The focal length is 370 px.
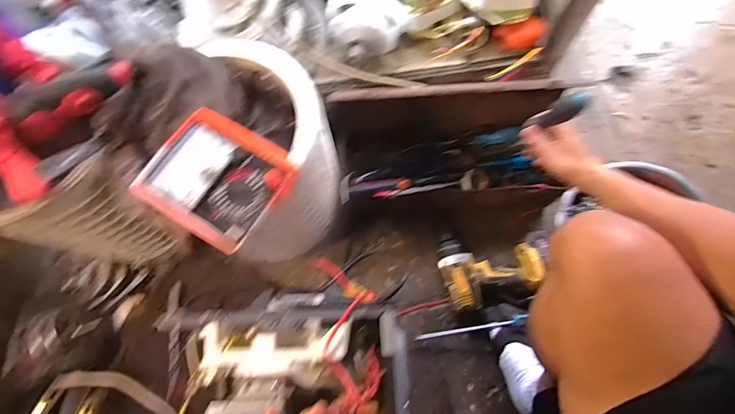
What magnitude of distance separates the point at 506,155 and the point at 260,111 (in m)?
0.493

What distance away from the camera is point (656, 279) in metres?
0.365

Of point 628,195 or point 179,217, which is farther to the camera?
point 628,195

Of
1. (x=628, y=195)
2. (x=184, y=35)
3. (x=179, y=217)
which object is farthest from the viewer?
(x=184, y=35)

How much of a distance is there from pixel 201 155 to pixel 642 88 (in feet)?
3.564

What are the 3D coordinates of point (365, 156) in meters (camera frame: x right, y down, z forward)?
(-0.005, -0.107, 0.784)

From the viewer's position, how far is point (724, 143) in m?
0.925

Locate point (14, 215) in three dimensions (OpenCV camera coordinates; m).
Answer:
(-0.480, 0.011, 0.503)

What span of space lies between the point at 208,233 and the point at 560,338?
16.91 inches

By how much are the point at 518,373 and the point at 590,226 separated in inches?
15.43

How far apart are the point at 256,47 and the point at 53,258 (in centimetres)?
57.2

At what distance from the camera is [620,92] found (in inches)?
37.73

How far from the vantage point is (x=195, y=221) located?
43.6 centimetres

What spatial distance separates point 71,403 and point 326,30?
0.824 m

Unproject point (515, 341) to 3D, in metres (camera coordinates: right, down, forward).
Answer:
(0.278, 0.253, 0.698)

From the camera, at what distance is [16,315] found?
656 mm

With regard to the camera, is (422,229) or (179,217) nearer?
(179,217)

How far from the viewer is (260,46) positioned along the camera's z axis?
55.7cm

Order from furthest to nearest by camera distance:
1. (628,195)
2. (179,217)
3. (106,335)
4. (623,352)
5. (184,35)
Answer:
1. (106,335)
2. (184,35)
3. (628,195)
4. (179,217)
5. (623,352)

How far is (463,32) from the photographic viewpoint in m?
0.738

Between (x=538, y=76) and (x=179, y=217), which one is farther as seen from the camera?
(x=538, y=76)

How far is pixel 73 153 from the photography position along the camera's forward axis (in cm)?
46.6

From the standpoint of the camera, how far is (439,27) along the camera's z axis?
73.5 centimetres
